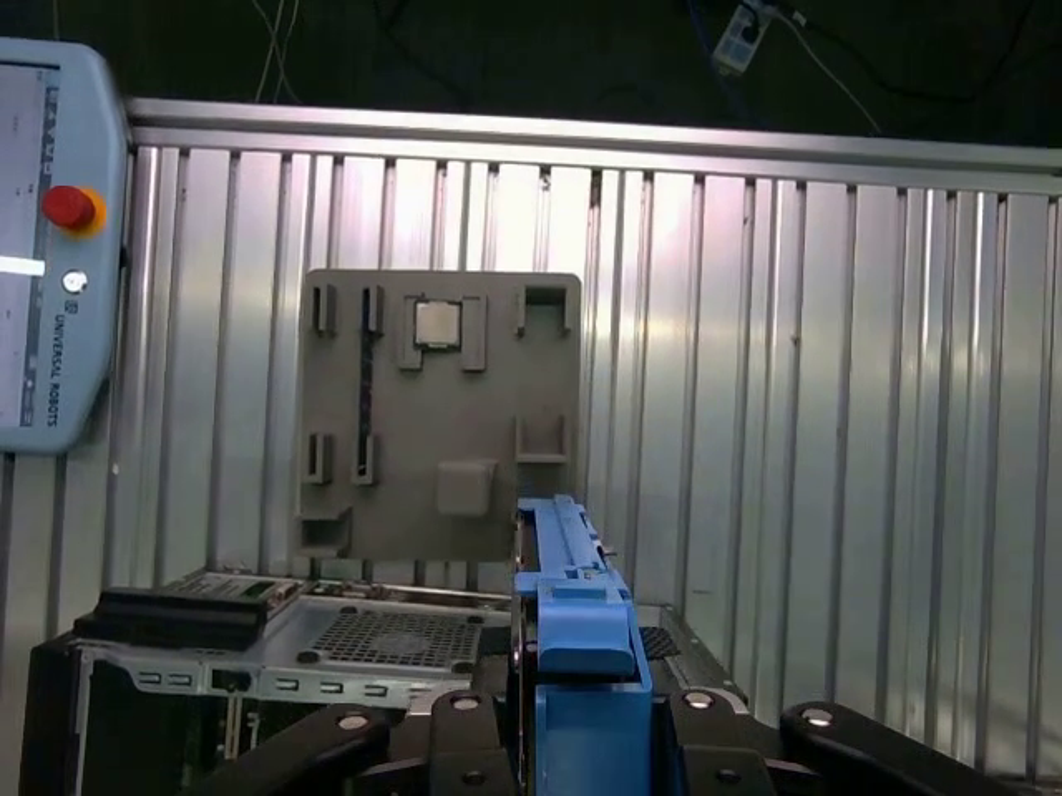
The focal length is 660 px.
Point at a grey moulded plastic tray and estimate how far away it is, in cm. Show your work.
Location: (440, 377)
Edges: (436, 557), (441, 274)
Size in pixels = √((441 - 436)² + (557 - 274)²) = 283 px
True size ≈ 21.3 cm
Depth = focal length · true size / size in pixels = 660 · 21.3 / 283 = 49.7 cm
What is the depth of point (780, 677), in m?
0.505
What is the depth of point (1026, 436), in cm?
51.1
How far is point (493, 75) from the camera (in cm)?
134.6
